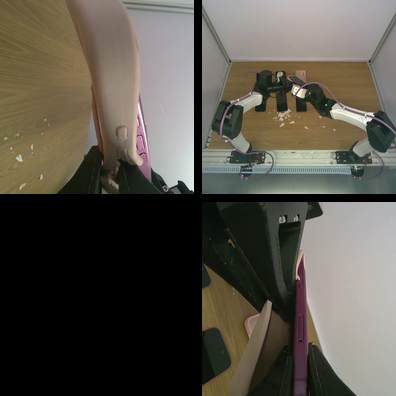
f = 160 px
From where this photo was taken, how far away is the peach phone case @ (109, 72)?
Options: 6 centimeters | 3 centimeters | 4 centimeters
6 centimeters
From where this photo was taken, how far away is the spot at pixel (60, 55)?
Options: 19 centimeters | 37 centimeters | 5 centimeters | 9 centimeters
37 centimeters
From where this photo was taken, how far away is the spot at pixel (3, 166)?
Options: 17 centimeters | 11 centimeters | 7 centimeters | 27 centimeters
27 centimeters
From where this photo was taken, how far away is the spot at pixel (177, 75)?
Options: 65 centimeters | 104 centimeters
65 centimeters
From where this photo was taken, how far away is the spot at pixel (54, 62)?
Options: 35 centimeters | 19 centimeters
35 centimeters
From where this photo was taken, how far away is the spot at pixel (149, 118)?
Options: 69 centimeters | 265 centimeters | 169 centimeters | 108 centimeters
69 centimeters
